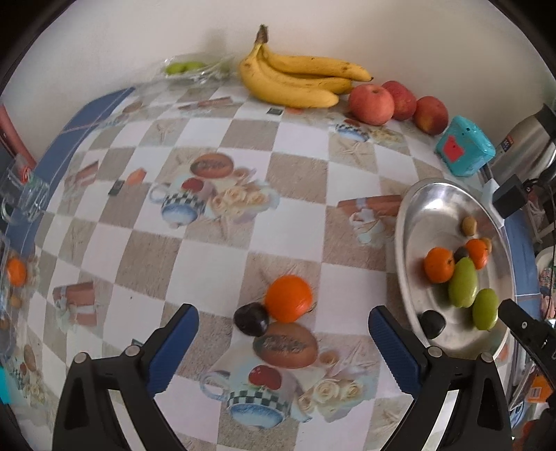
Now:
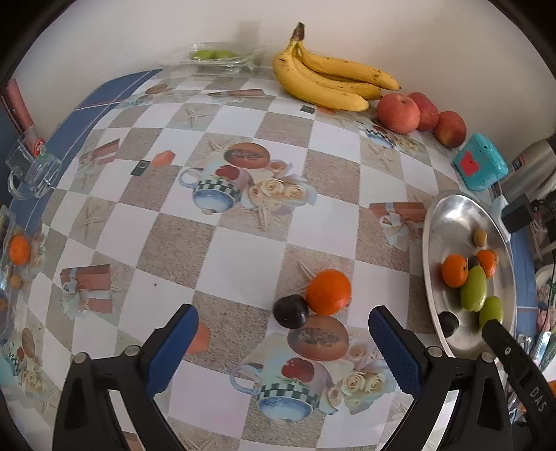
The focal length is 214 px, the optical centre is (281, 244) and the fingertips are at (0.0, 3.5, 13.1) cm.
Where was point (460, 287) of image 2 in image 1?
[447, 282]
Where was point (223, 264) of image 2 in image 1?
[189, 276]
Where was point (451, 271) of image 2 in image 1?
[434, 266]
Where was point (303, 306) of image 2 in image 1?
[263, 313]
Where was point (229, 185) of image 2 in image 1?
[194, 198]
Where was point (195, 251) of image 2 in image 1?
[164, 264]
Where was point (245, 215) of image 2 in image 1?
[209, 226]
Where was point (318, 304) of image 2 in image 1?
[277, 311]
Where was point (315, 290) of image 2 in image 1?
[272, 297]
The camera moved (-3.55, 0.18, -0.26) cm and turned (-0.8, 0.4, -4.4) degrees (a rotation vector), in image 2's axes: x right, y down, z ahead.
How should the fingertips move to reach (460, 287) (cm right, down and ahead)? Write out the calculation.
Same point in image 1: (447, 282)
Lens distortion: too large to triangulate
Depth by eye ~ 18.1 cm
Right of the camera ~ 21.0 cm
Down from the camera ~ 5.0 cm
Offset = (right, down, depth) - fingertips = (21.0, 5.0, 18.1) - (0.0, 3.5, 13.1) = (21.0, 1.5, 5.0) cm
Between the fingers? no
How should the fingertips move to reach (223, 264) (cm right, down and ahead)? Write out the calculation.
Same point in image 1: (189, 276)
Lens distortion: too large to triangulate
Depth by eye ~ 18.0 cm
Right of the camera ~ -5.0 cm
Down from the camera ~ 1.8 cm
Offset = (right, down, depth) - fingertips = (-5.0, 1.8, 18.0) - (0.0, 3.5, 13.1) = (-5.0, -1.7, 4.9) cm
Between the fingers? no
